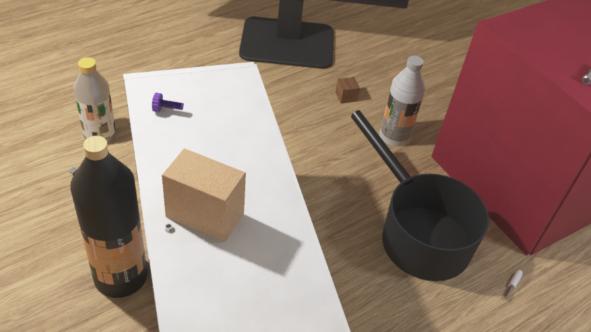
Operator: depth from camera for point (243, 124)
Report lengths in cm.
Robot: 96.4 cm.
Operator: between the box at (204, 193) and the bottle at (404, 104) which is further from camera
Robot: The bottle.
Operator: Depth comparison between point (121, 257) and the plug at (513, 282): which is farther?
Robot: The plug at (513, 282).
